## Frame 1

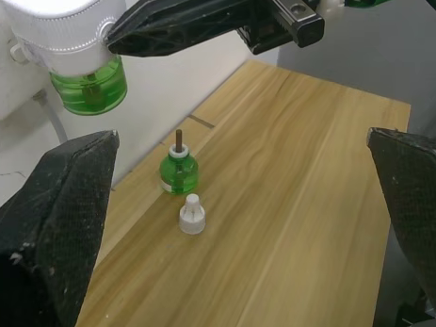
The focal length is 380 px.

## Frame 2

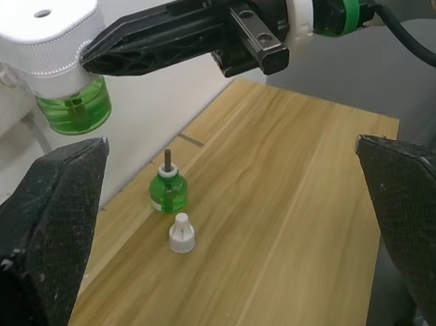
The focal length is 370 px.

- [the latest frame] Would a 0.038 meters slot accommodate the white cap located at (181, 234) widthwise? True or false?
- true
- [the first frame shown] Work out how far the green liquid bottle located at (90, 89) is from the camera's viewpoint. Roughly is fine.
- 0.21 meters
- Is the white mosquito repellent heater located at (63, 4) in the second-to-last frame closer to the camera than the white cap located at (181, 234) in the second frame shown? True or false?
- true
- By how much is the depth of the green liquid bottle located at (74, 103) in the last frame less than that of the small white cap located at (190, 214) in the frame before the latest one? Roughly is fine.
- 0.17 meters
